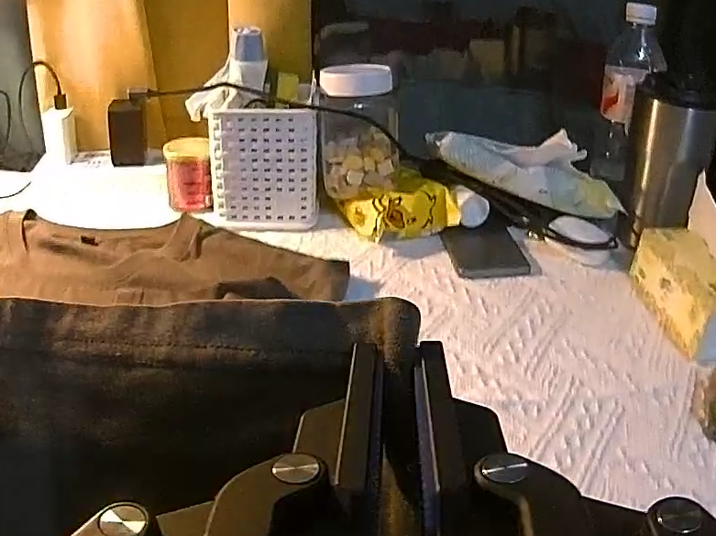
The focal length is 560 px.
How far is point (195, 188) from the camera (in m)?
0.53
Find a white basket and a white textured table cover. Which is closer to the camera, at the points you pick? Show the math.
White basket: pixel (266, 187), depth ≈ 49.9 cm
White textured table cover: pixel (582, 377), depth ≈ 35.1 cm
Depths: 35.1 < 49.9
Answer: white textured table cover
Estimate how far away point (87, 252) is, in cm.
42.8
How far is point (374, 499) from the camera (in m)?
0.07
